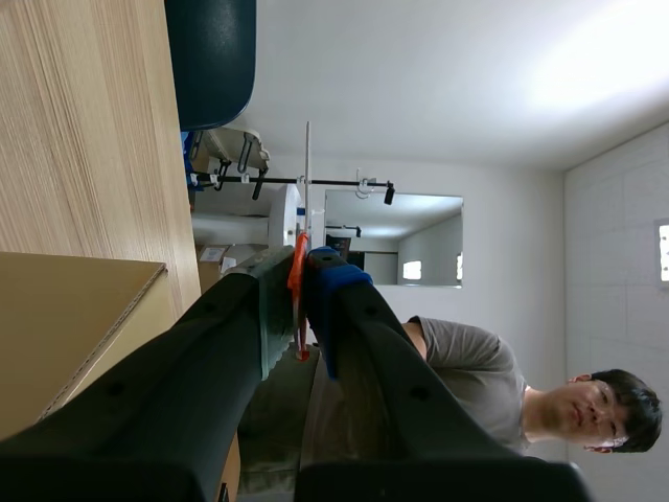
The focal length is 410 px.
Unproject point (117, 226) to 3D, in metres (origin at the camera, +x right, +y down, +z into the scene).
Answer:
(-0.197, -0.019, 0.358)

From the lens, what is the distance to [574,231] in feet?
7.709

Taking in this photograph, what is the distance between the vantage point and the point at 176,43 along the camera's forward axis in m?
0.468

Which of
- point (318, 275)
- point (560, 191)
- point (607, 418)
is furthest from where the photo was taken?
point (560, 191)

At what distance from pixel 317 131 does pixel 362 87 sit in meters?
0.503

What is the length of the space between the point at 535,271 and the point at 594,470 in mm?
1098

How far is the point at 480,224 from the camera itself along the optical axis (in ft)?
8.061

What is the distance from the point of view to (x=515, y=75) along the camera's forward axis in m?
1.511

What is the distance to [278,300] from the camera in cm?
11.1

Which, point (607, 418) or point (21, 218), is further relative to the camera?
point (607, 418)

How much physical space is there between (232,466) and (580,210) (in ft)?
7.403

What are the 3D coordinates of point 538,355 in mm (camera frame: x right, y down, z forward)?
(1179, 635, 2413)

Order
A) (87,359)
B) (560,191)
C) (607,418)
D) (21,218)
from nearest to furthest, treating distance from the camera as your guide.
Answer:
(87,359)
(21,218)
(607,418)
(560,191)

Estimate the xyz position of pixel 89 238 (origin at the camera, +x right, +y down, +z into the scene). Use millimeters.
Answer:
(-197, -7, 318)

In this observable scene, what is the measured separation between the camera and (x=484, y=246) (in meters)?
2.452

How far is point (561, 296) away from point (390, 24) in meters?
1.907

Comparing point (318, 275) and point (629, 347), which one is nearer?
point (318, 275)

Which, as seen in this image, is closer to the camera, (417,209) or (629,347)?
(629,347)

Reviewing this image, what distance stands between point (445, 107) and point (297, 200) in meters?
0.984

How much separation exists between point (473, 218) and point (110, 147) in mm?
2343

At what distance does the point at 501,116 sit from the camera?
1835mm

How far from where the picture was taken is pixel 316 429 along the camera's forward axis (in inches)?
38.31

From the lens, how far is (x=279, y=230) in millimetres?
2233
